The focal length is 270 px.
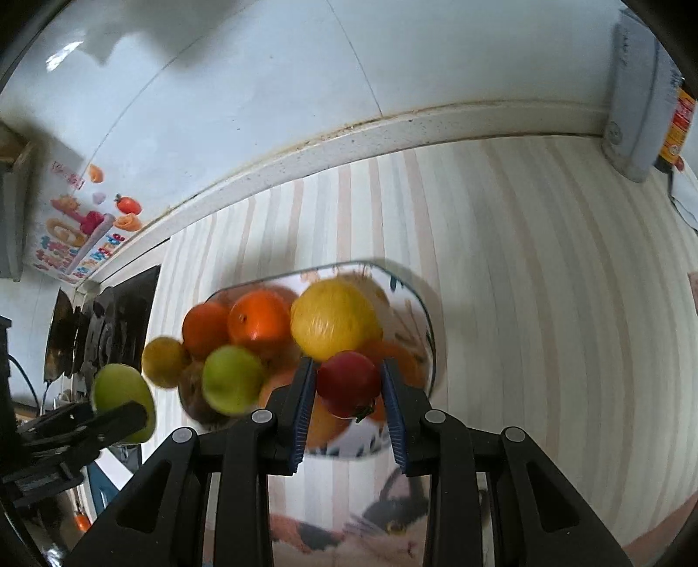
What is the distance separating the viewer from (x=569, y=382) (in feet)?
0.492

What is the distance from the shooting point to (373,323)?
0.182 m

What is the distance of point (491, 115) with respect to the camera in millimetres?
219

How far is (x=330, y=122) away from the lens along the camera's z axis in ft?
0.863

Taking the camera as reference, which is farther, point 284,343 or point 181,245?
point 181,245

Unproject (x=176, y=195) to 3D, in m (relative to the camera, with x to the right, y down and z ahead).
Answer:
(-0.277, -0.164, 0.352)

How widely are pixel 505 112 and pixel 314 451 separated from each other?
386 mm

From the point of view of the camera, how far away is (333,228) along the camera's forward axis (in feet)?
0.922

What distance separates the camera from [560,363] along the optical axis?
0.519 feet

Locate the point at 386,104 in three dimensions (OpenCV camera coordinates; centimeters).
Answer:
(4.3, -20.8, 23.7)

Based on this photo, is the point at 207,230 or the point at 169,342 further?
the point at 207,230

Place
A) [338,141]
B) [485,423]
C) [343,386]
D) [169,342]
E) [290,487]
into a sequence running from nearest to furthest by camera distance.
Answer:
[343,386], [485,423], [290,487], [169,342], [338,141]

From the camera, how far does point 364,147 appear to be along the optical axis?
28.3 cm

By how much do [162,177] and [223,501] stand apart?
42.8 cm

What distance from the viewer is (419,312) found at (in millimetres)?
191

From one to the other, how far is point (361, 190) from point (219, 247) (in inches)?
8.47

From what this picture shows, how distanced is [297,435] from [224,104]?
317mm

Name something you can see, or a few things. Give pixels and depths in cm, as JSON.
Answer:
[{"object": "tomato", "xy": [349, 384], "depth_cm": 11.5}]
